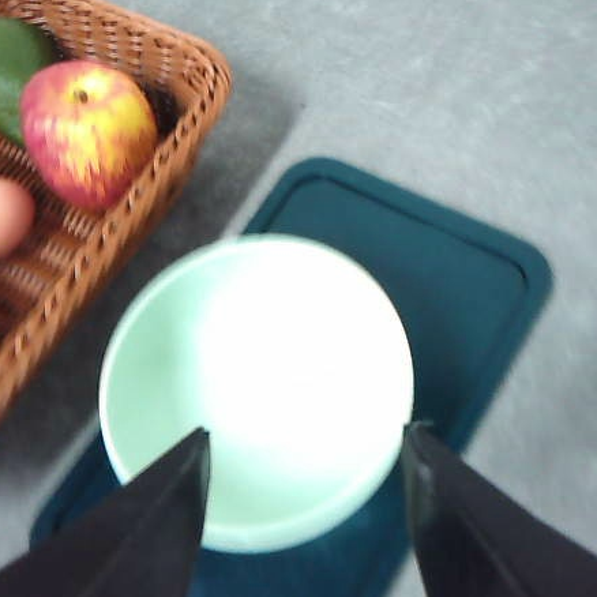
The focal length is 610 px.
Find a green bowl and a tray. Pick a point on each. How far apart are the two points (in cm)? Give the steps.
Green bowl: at (266, 341), depth ≈ 30.4 cm
Tray: at (465, 285), depth ≈ 32.2 cm
Offset across the image ≈ 10.7 cm
Depth offset = 32.2 - 30.4 = 1.8 cm
Distance = sqrt(offset across the image^2 + depth offset^2) = sqrt(10.7^2 + 1.8^2) = 10.9 cm
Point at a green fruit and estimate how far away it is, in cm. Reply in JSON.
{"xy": [11, 48], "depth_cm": 35.0}
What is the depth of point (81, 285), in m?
0.277
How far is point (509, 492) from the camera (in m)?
0.284
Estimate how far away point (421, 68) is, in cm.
38.4
